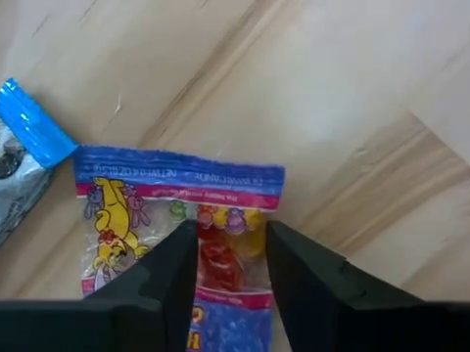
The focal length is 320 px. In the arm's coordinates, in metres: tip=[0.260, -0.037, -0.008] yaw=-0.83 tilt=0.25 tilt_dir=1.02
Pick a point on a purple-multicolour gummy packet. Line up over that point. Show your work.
Purple-multicolour gummy packet: pixel (180, 215)
Going straight down, the gripper lands at: (232, 234)
Error right in the picture ≈ -0.017 m
Error up in the picture ≈ 0.008 m
Picture right, in the arm's axes = (cos(yaw), sin(yaw)) = (cos(-0.83), sin(-0.83)) = (0.675, -0.738)
Picture up, in the arm's axes = (-sin(yaw), cos(yaw)) = (0.738, 0.675)
Move = error right · picture right + error up · picture up = -0.017 · (0.675, -0.738) + 0.008 · (0.738, 0.675) = (-0.006, 0.018) m
New position = tip + move = (0.260, -0.037) + (-0.006, 0.018) = (0.254, -0.019) m
Distance to move = √((-0.006)² + 0.018²) = 0.019 m
Lined up before the move (within 0.02 m)? 0.019 < 0.02, so yes
